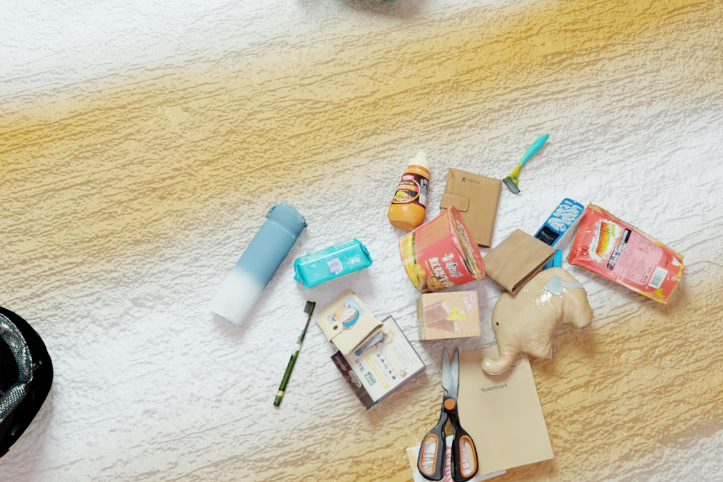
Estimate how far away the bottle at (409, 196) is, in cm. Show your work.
Edges: (425, 153), (398, 228)
Real size ≈ 14.4 cm
Apparent size = √((425 − 398)² + (228 − 153)²) = 80 px
Focal length ≈ 640 px
Distance = focal length × real size ÷ apparent size = 640 × 14.4 ÷ 80 = 115.2 cm
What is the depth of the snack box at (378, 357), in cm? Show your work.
Edges: (348, 384), (409, 342)
Real size ≈ 12.8 cm
Apparent size = √((409 − 348)² + (384 − 342)²) = 74 px
Distance = focal length × real size ÷ apparent size = 640 × 12.8 ÷ 74 = 110.7 cm
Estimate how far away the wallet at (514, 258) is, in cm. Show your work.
Edges: (493, 280), (538, 239)
Real size ≈ 11.0 cm
Apparent size = √((538 − 493)² + (280 − 239)²) = 61 px
Distance = focal length × real size ÷ apparent size = 640 × 11.0 ÷ 61 = 115.4 cm
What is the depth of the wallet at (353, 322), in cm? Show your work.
Edges: (327, 339), (365, 304)
Real size ≈ 8.7 cm
Apparent size = √((365 − 327)² + (339 − 304)²) = 52 px
Distance = focal length × real size ÷ apparent size = 640 × 8.7 ÷ 52 = 107.1 cm
